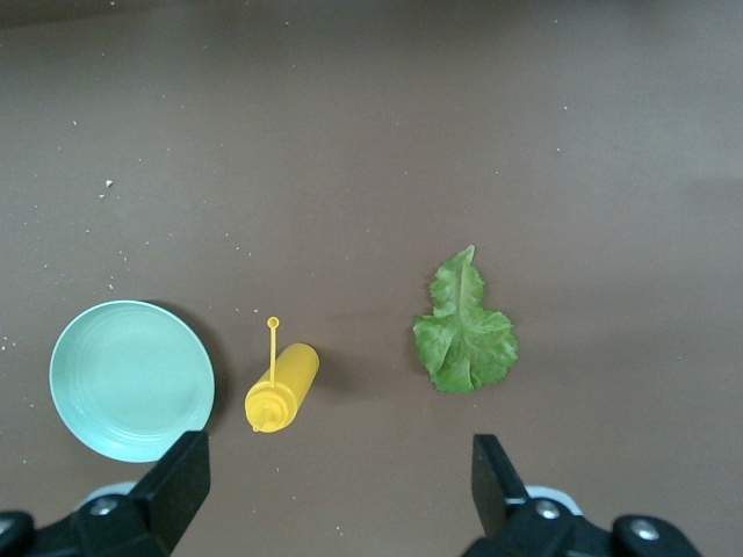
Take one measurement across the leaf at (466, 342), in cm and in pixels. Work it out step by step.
Physical span ≈ 14.0 cm
Opposite edges: (435, 279), (487, 384)
Span in the image = √((487 - 435)² + (384 - 279)²) = 117 px
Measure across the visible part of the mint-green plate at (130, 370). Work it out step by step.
Physical span ≈ 19.5 cm
Opposite edges: (65, 424), (195, 333)
Span in the image = √((195 - 65)² + (424 - 333)²) = 159 px
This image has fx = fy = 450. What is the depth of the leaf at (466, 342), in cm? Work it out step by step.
Depth = focal length × physical span / span in the image = 450 × 14.0 / 117 = 53.8 cm
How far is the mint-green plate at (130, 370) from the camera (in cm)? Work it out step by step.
Depth = focal length × physical span / span in the image = 450 × 19.5 / 159 = 55.2 cm
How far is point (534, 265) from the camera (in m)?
0.521
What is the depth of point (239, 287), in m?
0.534
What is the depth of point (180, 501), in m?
0.128
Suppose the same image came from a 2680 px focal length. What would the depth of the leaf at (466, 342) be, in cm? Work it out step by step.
Depth = focal length × physical span / span in the image = 2680 × 14.0 / 117 = 320.7 cm
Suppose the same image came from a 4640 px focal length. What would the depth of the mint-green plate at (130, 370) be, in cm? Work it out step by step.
Depth = focal length × physical span / span in the image = 4640 × 19.5 / 159 = 569.1 cm
